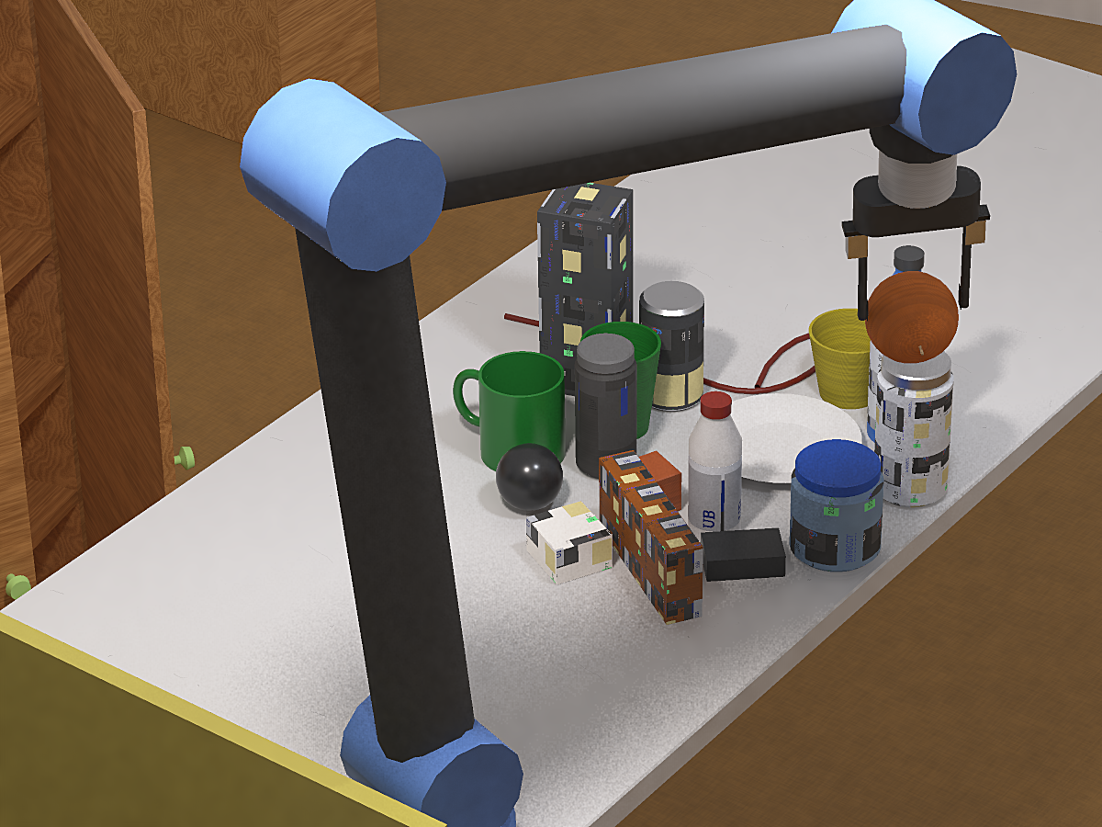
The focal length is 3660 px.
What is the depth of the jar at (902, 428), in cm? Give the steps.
True size ≈ 7.3 cm
Edges: (875, 427), (950, 430)
Size in the image = √((950 - 875)² + (430 - 427)²) = 75 px
Depth = focal length × true size / size in the image = 3660 × 7.3 / 75 = 356.2 cm
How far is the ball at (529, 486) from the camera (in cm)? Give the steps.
True size ≈ 6.6 cm
Edges: (529, 443), (529, 510)
Size in the image = 510 - 443 = 67 px
Depth = focal length × true size / size in the image = 3660 × 6.6 / 67 = 360.5 cm
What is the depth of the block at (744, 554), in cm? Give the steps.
True size ≈ 7.9 cm
Edges: (702, 557), (784, 552)
Size in the image = √((784 - 702)² + (557 - 552)²) = 82 px
Depth = focal length × true size / size in the image = 3660 × 7.9 / 82 = 352.6 cm
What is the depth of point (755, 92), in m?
2.931
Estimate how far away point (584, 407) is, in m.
3.618
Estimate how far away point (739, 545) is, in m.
3.522
